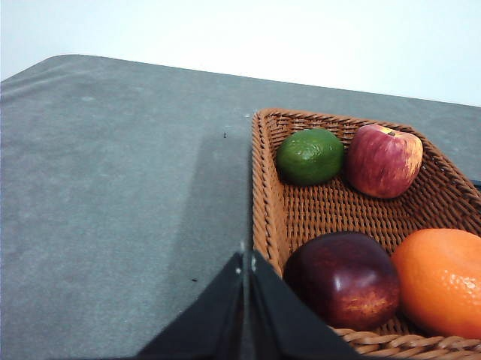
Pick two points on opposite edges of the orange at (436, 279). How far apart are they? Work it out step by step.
True size ≈ 6.8 cm
Edge pixels: (436, 229), (436, 331)
Apparent size = 331 − 229 = 102 px
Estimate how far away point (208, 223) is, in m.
0.313
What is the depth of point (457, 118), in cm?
65.9
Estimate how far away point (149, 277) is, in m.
0.255
